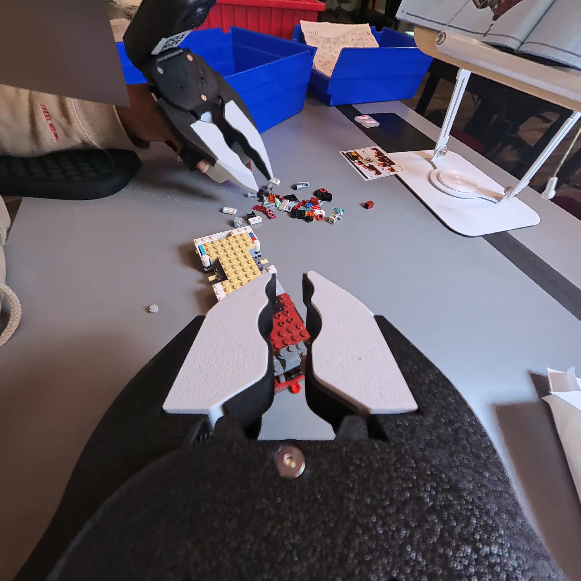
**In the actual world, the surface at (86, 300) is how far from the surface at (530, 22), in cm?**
Approx. 51 centimetres.

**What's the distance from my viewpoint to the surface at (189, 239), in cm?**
Approx. 29 centimetres.

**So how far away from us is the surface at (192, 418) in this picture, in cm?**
Approx. 6 centimetres.

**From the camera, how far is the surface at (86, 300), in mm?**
Approx. 231 millimetres.

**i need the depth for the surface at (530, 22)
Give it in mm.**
Approx. 243 millimetres.

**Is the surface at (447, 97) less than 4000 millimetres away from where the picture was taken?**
Yes.

